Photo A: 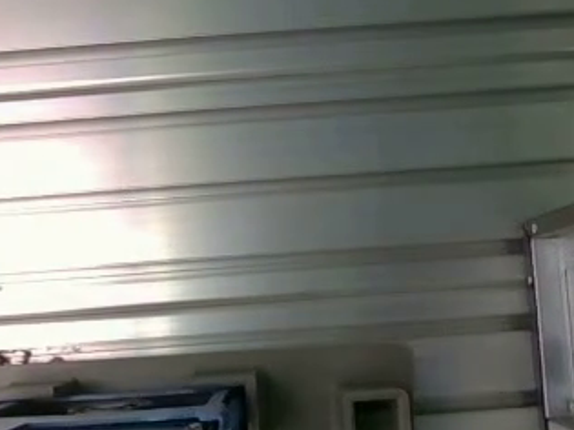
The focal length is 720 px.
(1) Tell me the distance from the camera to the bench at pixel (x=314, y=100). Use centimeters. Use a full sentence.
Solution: Measured from the camera, the bench at pixel (x=314, y=100) is 39.0 centimetres away.
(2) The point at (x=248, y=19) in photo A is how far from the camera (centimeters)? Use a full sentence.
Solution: The range from the camera to the point at (x=248, y=19) in photo A is 39.5 centimetres.
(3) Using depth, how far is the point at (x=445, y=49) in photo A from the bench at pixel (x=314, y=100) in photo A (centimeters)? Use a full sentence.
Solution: From the point at (x=445, y=49) in photo A to the bench at pixel (x=314, y=100) in photo A it is 7.6 centimetres.
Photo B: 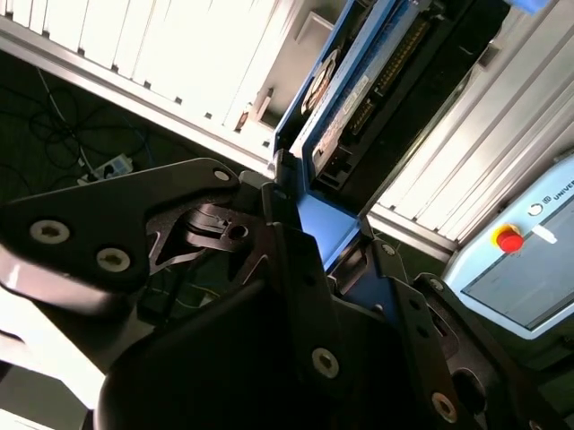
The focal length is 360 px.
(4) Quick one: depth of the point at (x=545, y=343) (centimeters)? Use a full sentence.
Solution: The camera is separated from the point at (x=545, y=343) by 186.1 centimetres.
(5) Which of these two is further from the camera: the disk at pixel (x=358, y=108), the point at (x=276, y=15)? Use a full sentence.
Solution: In this photo, of the disk at pixel (x=358, y=108) and the point at (x=276, y=15), the more distant one is the point at (x=276, y=15).
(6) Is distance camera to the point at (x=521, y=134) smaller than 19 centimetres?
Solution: no
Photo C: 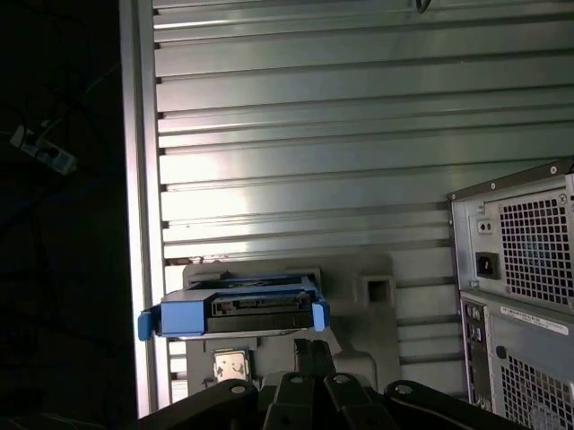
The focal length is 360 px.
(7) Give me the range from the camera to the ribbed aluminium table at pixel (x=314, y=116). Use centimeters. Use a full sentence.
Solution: Along the camera's viewing axis, the ribbed aluminium table at pixel (x=314, y=116) is 38.4 centimetres out.
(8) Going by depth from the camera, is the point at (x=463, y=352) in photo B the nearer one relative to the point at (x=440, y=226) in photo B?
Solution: yes
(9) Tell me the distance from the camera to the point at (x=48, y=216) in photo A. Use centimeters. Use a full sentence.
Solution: The point at (x=48, y=216) in photo A sits 37.7 centimetres from the camera.
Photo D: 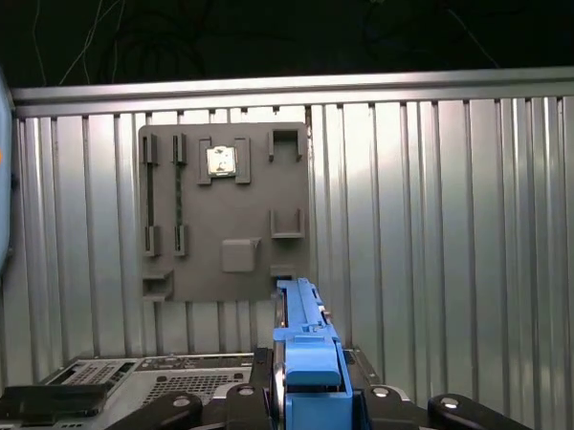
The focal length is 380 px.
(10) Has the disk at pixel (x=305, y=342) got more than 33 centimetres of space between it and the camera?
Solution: no
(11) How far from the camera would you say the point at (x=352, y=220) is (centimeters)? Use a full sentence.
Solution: The point at (x=352, y=220) appears at a camera distance of 47.7 centimetres.
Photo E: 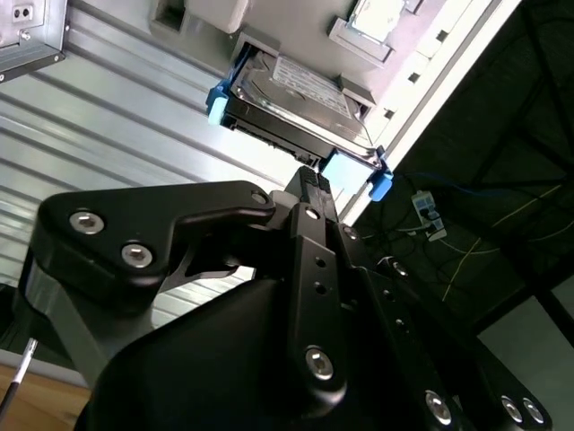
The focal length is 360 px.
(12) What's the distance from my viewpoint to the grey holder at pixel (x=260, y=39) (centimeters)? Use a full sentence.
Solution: The scene depth at the grey holder at pixel (x=260, y=39) is 28.1 centimetres.
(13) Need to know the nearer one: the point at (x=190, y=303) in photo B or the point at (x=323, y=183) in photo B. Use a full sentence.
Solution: Between the point at (x=190, y=303) in photo B and the point at (x=323, y=183) in photo B, the one closer to the camera is the point at (x=323, y=183) in photo B.
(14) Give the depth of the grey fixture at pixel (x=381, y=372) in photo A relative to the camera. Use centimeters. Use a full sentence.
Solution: The distance from the camera to the grey fixture at pixel (x=381, y=372) in photo A comes out to 36.8 centimetres.
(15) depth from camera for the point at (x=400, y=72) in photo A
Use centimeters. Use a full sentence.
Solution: The z-distance from the camera to the point at (x=400, y=72) in photo A is 39.3 centimetres.
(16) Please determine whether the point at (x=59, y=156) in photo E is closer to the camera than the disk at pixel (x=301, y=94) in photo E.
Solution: no
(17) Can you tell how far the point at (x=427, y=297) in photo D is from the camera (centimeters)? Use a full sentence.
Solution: Measured from the camera, the point at (x=427, y=297) in photo D is 47.9 centimetres away.
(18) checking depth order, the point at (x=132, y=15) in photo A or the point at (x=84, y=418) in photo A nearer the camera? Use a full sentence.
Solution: In the comparison between the point at (x=132, y=15) in photo A and the point at (x=84, y=418) in photo A, the closer to the camera is the point at (x=84, y=418) in photo A.
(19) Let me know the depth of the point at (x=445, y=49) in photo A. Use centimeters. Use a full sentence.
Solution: The distance between the lens and the point at (x=445, y=49) in photo A is 39.6 centimetres.
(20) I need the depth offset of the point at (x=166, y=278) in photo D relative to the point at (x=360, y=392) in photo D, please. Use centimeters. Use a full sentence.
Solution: The point at (x=166, y=278) in photo D sits deeper in the scene than the point at (x=360, y=392) in photo D, by 32.7 centimetres.
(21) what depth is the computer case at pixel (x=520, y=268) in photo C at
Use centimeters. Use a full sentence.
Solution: The photo places the computer case at pixel (x=520, y=268) in photo C at a depth of 28.5 centimetres.
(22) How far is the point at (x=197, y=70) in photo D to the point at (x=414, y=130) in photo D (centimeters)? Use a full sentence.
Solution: As the crow flies, the point at (x=197, y=70) in photo D to the point at (x=414, y=130) in photo D is 102.7 centimetres.
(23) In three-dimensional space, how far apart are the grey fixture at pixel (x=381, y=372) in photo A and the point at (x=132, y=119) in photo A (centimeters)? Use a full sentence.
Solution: The direct distance between the grey fixture at pixel (x=381, y=372) in photo A and the point at (x=132, y=119) in photo A works out to 18.7 centimetres.
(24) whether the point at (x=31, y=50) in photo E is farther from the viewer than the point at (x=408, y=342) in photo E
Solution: yes
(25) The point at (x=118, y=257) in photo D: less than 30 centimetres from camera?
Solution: no
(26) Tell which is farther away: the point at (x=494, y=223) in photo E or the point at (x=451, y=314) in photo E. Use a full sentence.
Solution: As for the point at (x=494, y=223) in photo E and the point at (x=451, y=314) in photo E, the farther away is the point at (x=494, y=223) in photo E.
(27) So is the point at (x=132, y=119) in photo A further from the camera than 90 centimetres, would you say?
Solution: no
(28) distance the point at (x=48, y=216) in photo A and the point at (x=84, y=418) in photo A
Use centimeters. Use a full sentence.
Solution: The distance of the point at (x=48, y=216) in photo A from the point at (x=84, y=418) in photo A is about 15.7 centimetres.
